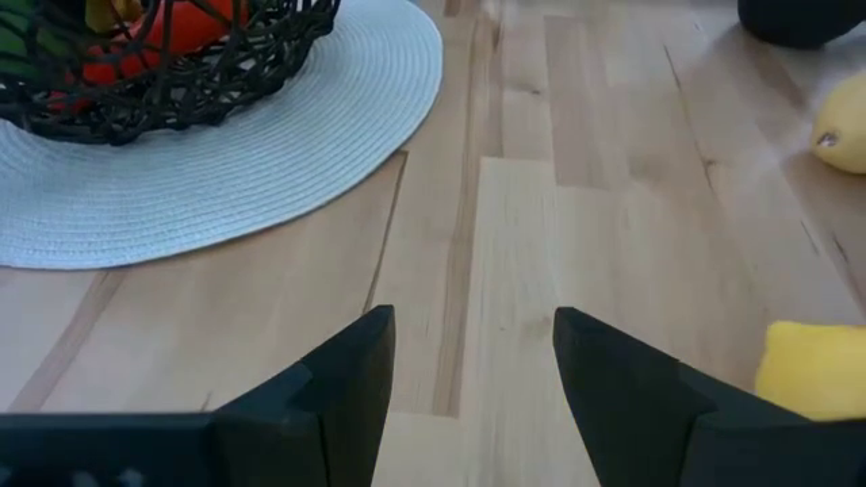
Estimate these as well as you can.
**Question:** Suppose you trimmed away the left half of the picture. Would most of the lemon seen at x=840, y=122 remain? Return JSON.
**Answer:** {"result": "yes"}

**Question:** Suppose the photo fades out column by column, beginning on the left. Is the lemon gone before the middle of the picture? Return JSON.
**Answer:** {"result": "no"}

